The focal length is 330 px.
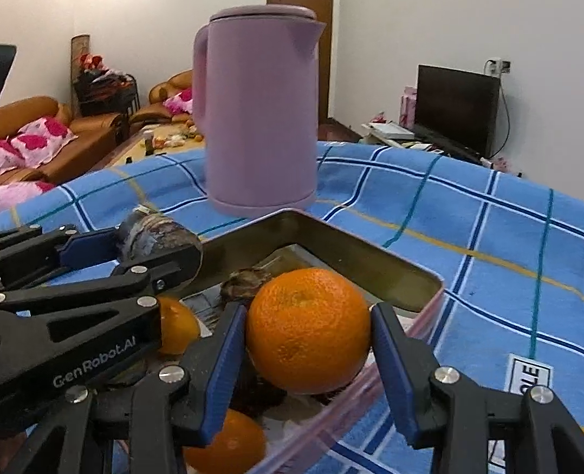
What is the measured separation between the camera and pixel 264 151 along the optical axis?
0.339 metres

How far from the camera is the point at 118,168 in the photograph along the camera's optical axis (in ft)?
1.351

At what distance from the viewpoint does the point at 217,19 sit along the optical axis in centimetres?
28.8

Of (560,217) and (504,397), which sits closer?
(504,397)

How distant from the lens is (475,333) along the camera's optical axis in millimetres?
210

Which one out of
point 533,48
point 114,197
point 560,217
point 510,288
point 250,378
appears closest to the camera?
point 250,378

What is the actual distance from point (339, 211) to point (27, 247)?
0.311m

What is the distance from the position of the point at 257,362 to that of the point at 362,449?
0.299 feet

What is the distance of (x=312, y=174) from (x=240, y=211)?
0.318ft

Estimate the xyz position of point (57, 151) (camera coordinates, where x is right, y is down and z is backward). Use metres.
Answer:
(-1.843, -0.643, -2.069)

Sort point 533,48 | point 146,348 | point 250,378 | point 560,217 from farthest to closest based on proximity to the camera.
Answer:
point 533,48
point 560,217
point 250,378
point 146,348

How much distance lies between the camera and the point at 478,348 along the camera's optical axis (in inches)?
7.80

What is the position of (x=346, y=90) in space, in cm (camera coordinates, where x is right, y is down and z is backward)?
(64.4, -176.3, -368.4)

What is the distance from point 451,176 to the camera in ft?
1.182

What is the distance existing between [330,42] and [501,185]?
14.331 feet

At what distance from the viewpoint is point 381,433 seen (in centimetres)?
15.3

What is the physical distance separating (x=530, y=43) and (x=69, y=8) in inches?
194.35

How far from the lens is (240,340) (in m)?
0.110

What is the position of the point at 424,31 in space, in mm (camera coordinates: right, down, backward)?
(984, -1537, -2000)

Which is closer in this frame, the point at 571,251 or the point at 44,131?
the point at 571,251

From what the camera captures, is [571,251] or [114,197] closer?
[571,251]

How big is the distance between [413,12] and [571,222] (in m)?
2.618

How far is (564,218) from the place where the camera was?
0.912ft
